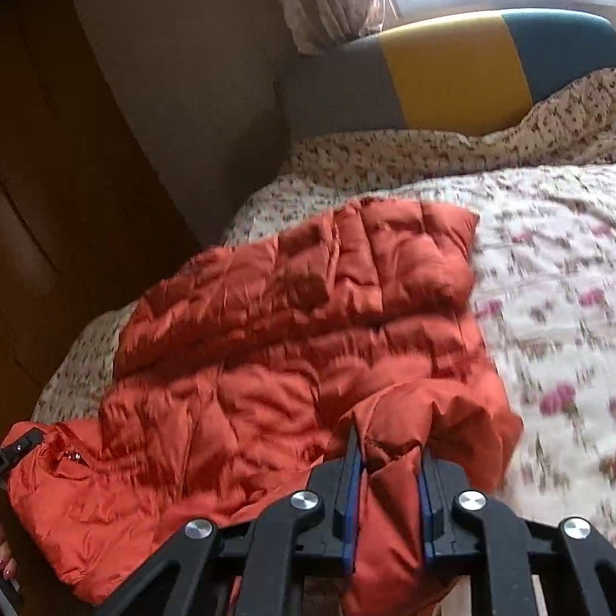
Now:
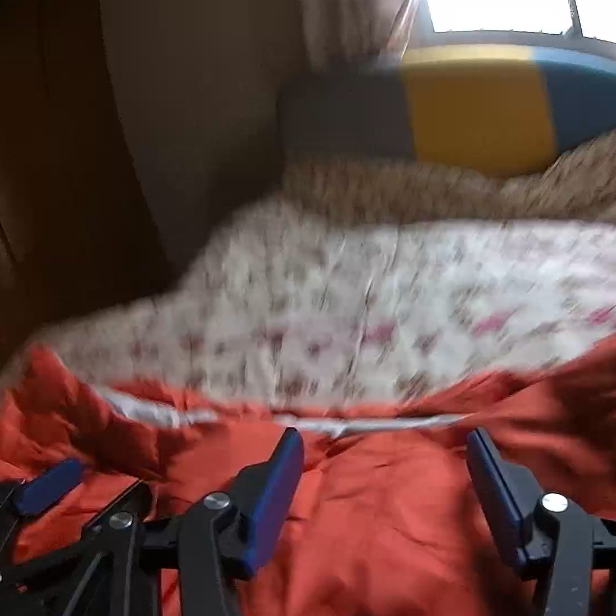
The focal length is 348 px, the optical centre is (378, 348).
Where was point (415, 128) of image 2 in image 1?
[400, 98]
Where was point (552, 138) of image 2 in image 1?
[526, 91]
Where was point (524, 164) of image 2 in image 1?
[502, 117]
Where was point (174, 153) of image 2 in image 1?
[188, 145]
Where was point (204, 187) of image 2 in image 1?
[221, 171]
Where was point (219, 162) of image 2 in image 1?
[231, 146]
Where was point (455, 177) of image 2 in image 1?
[439, 138]
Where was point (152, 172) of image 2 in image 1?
[170, 164]
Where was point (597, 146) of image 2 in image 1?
[570, 92]
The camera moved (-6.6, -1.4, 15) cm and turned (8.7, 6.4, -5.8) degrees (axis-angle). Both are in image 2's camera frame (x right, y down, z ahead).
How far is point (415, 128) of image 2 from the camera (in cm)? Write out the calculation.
Match in image 1: (400, 98)
Lens distortion: too large to triangulate
Depth: about 78.2 cm
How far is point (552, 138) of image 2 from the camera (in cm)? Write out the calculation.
Match in image 1: (526, 91)
Lens distortion: too large to triangulate
Depth: about 72.4 cm
